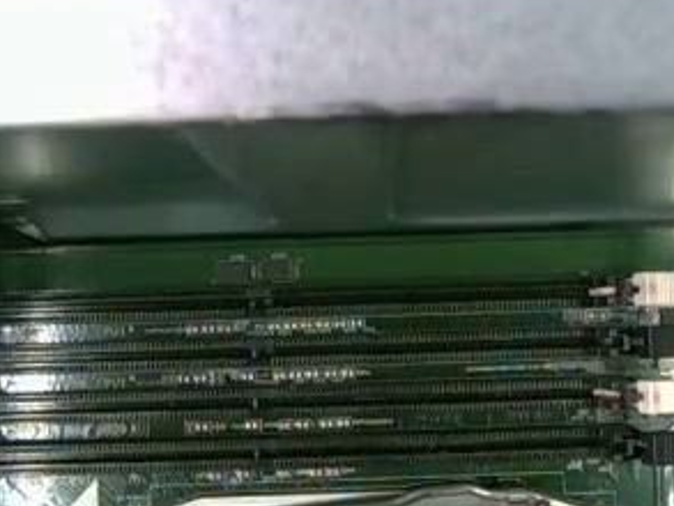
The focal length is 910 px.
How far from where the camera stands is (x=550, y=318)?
7.29 inches

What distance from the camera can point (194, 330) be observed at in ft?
0.625

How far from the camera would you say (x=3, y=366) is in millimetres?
191

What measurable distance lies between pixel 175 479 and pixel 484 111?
16.1 centimetres

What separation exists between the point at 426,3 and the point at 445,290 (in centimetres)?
14.8

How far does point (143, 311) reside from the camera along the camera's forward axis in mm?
191

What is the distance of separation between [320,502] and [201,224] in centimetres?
6.2

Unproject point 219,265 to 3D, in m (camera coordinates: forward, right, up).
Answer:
(0.192, -0.024, -0.003)

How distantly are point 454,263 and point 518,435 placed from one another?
0.125 feet

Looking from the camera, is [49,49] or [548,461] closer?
[49,49]

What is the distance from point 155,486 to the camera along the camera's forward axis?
0.622 feet

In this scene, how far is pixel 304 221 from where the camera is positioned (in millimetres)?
183

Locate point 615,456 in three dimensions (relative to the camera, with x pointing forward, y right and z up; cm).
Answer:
(17.3, 5.4, -4.0)

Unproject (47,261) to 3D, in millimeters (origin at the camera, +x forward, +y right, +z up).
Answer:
(194, -60, -2)

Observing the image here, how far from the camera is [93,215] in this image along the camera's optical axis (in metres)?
0.186

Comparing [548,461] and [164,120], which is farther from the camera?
[548,461]

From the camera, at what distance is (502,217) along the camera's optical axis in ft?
0.597

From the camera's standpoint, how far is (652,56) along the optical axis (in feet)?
0.138

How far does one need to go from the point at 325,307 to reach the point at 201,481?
44mm

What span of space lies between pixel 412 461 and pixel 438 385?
0.054 feet
